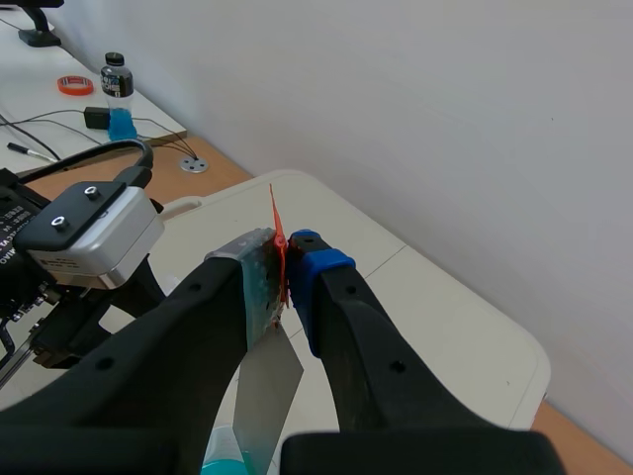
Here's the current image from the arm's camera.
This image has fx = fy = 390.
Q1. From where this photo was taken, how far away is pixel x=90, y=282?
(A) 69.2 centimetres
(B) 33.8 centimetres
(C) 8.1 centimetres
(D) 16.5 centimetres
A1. (D)

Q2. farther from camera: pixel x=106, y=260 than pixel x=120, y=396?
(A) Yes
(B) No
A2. (A)

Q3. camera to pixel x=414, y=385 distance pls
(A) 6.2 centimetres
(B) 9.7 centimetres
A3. (A)

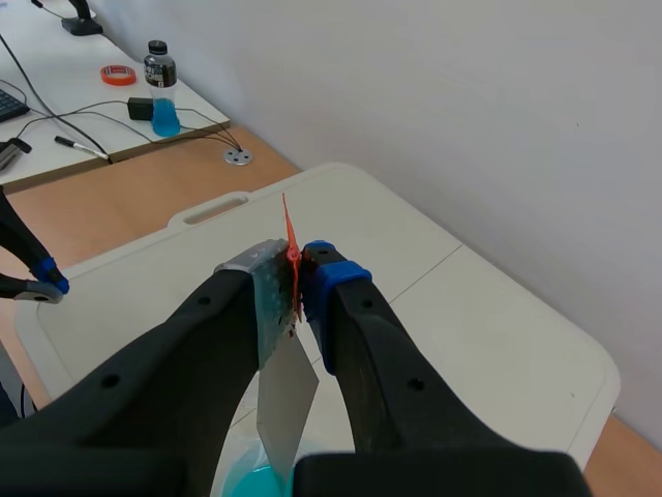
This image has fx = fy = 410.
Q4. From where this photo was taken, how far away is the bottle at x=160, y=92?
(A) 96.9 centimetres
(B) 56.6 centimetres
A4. (A)

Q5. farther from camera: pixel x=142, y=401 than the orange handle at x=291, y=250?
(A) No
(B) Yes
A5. (A)

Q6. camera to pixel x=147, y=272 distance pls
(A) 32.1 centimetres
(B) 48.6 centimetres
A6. (B)

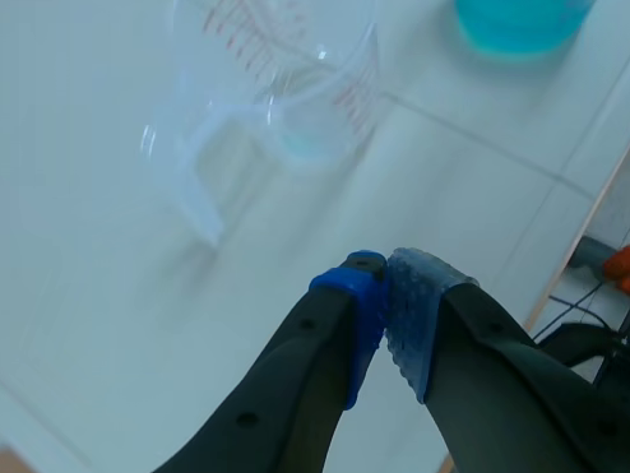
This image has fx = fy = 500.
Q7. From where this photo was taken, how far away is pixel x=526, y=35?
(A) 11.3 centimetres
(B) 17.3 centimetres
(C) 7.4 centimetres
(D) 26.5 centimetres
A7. (D)

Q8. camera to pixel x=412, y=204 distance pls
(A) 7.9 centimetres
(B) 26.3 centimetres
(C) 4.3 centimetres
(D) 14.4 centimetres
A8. (B)

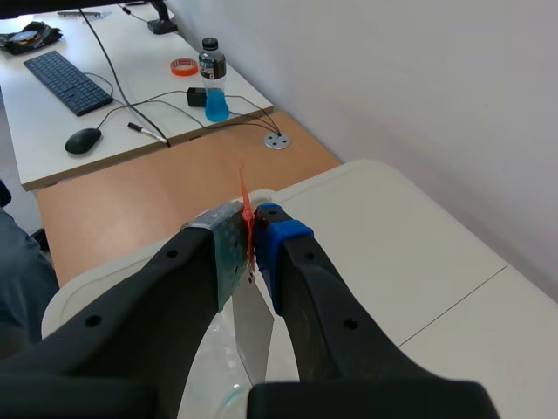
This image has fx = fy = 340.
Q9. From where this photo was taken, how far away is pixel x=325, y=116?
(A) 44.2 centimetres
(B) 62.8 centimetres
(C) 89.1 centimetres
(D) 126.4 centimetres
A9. (C)

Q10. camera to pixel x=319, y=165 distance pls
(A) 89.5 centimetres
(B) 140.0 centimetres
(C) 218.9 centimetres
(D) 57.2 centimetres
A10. (A)

